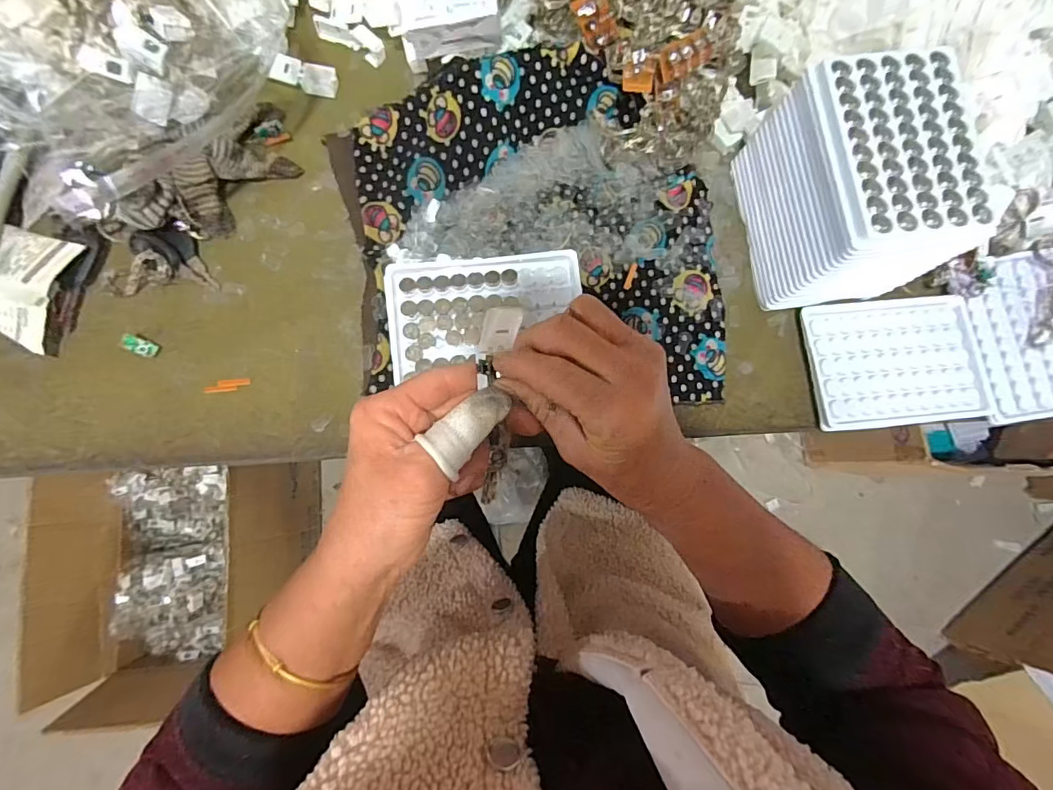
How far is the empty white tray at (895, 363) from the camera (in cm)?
37.5
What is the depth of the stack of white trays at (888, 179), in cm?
34.6
